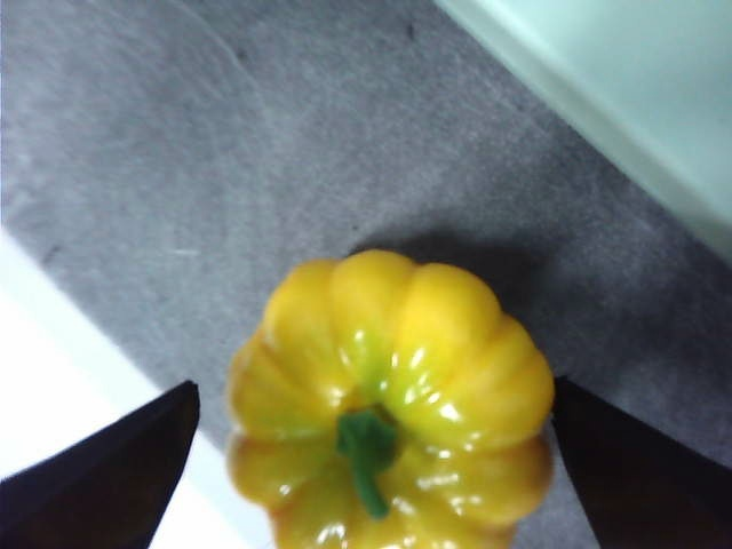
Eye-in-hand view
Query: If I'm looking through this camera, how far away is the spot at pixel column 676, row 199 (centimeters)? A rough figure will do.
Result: About 10 cm.
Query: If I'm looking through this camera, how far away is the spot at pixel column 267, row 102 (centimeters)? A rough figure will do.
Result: About 16 cm.
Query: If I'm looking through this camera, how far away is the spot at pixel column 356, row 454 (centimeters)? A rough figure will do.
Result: About 10 cm.
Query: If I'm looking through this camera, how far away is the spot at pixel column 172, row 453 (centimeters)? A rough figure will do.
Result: About 11 cm.
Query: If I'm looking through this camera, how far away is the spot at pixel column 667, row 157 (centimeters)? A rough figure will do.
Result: About 9 cm.
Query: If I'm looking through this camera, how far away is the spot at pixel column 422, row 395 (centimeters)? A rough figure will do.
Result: About 11 cm.
